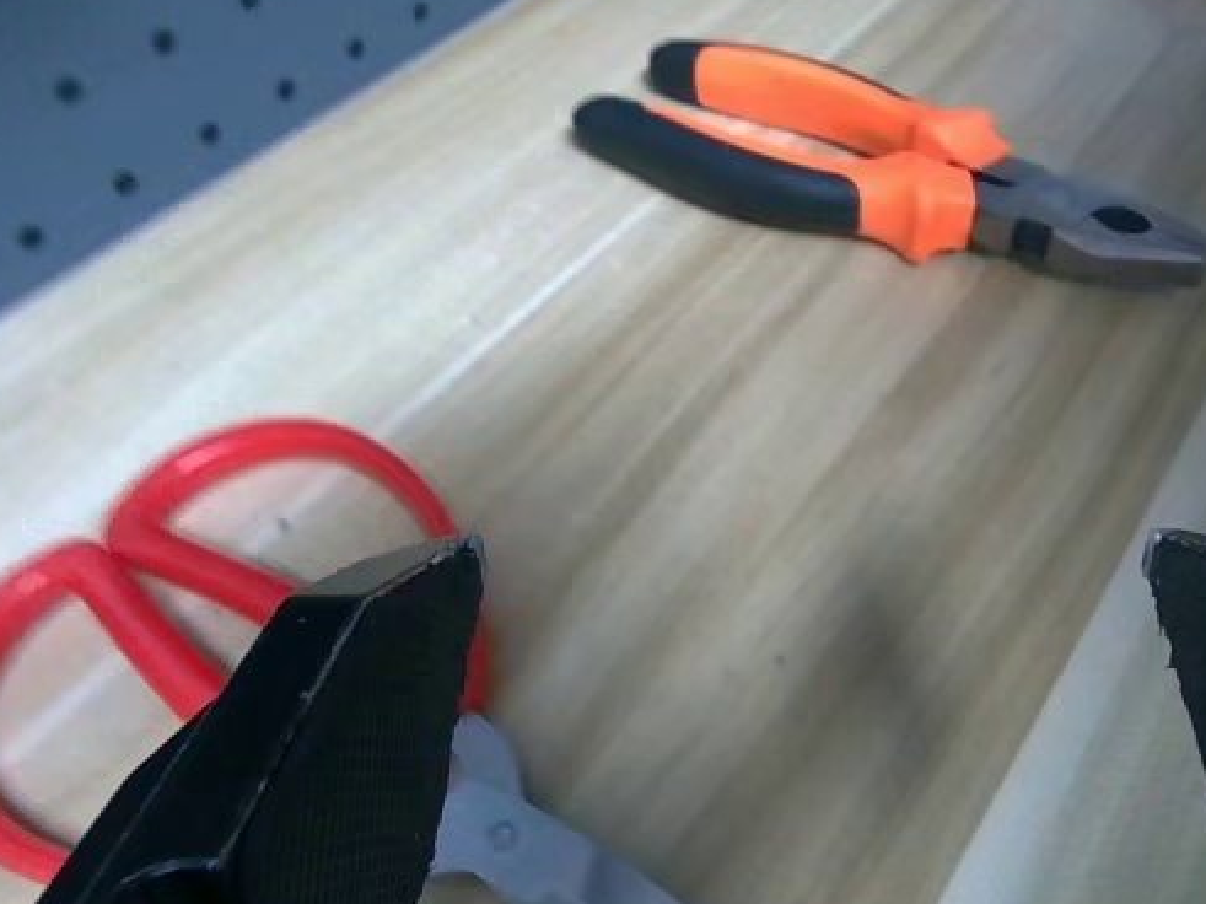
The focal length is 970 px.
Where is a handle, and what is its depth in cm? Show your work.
Location: (792, 92)
Edge pixels: (821, 138), (841, 70)
Size in pixels = √((841 − 821)² + (138 − 70)²) = 71 px
Actual size ≈ 1.8 cm
Distance = focal length × actual size ÷ size in pixels = 970 × 1.8 ÷ 71 = 24.6 cm
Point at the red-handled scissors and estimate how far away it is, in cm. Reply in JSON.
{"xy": [87, 571], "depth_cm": 17.8}
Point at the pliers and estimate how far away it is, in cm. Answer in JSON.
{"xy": [934, 185], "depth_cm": 22.4}
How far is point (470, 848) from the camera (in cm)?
15.0
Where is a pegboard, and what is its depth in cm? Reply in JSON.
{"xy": [143, 35], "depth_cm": 22.1}
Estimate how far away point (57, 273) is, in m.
0.234
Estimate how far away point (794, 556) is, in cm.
19.7
